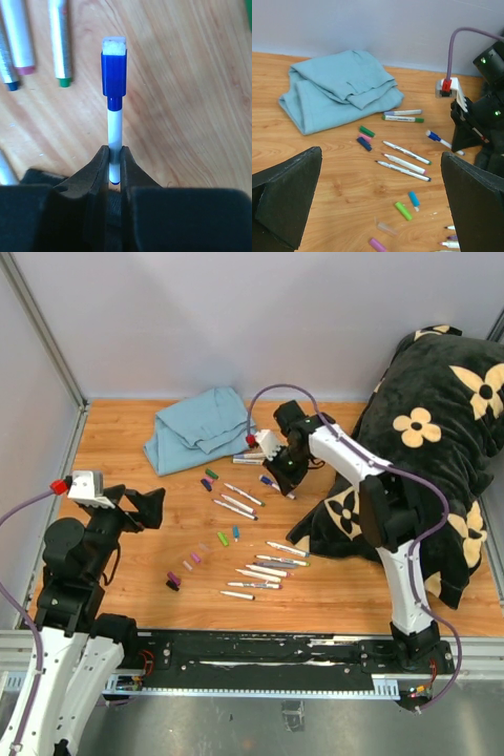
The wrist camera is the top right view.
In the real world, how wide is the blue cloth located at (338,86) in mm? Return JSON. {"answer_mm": 302}
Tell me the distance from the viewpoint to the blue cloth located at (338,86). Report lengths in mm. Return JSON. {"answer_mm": 527}
